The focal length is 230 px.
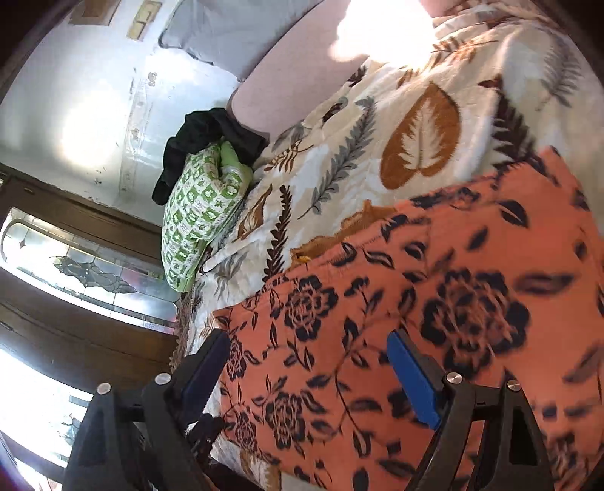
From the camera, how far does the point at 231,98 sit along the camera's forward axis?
55.2 cm

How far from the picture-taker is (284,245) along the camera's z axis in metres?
0.379

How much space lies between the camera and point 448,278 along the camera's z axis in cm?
14.2

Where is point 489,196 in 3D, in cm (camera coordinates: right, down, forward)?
(13.9, -5.2, 12.9)

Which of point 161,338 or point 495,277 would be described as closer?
point 495,277

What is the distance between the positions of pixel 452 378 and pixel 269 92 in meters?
0.592

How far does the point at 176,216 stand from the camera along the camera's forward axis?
58.3 centimetres

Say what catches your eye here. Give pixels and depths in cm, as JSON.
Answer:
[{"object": "garment", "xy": [434, 321], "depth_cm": 14.1}]

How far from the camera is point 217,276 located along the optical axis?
575 millimetres

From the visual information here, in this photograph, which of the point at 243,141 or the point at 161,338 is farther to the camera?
the point at 161,338

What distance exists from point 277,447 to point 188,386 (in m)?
0.213

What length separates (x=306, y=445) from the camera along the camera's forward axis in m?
0.176

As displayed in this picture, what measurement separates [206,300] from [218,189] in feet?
1.040

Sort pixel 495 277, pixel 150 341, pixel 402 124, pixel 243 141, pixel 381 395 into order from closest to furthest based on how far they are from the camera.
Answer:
1. pixel 495 277
2. pixel 381 395
3. pixel 402 124
4. pixel 243 141
5. pixel 150 341

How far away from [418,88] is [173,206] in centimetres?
66.4

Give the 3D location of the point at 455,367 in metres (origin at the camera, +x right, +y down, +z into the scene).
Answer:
(0.097, 0.066, 0.118)

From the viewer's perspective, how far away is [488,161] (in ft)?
0.490

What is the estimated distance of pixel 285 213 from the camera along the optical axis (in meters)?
0.413
